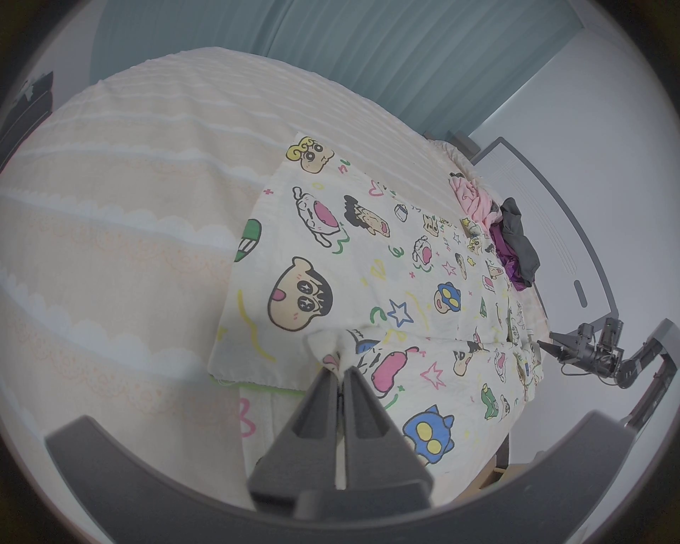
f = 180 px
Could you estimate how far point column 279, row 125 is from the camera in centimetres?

20.6 centimetres or so.

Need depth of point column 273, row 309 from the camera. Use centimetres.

9.8 centimetres or so.

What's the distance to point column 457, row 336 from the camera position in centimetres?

About 17.7 centimetres from the camera.

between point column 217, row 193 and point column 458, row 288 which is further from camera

The farther one is point column 458, row 288.

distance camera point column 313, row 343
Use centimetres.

It's roughly 9.6 centimetres from the lens.

